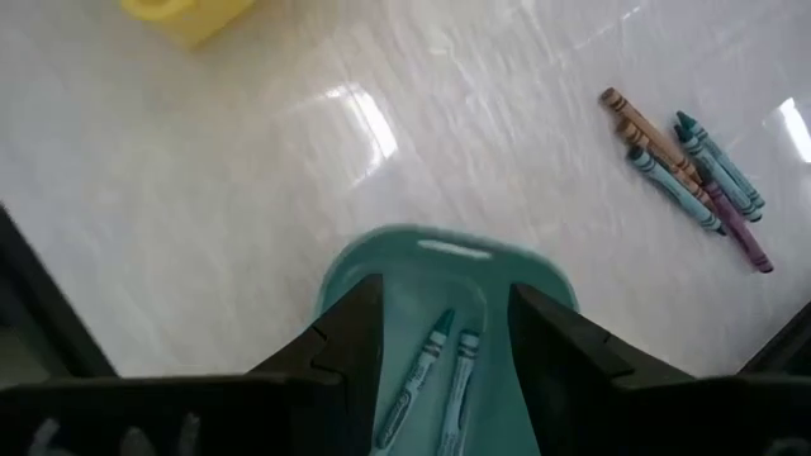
### Rotate the picture 90 degrees clockwise: which edge, bottom or top, is the brown crayon at x=612, y=96 now closer to?
Bottom

### Would turning the camera to the left make the teal crayon at x=691, y=126 drift toward the edge of the frame?
Yes

### Counting everything to the gripper's left as seen by the camera, is the teal crayon at x=691, y=126 one of the things counted?
No

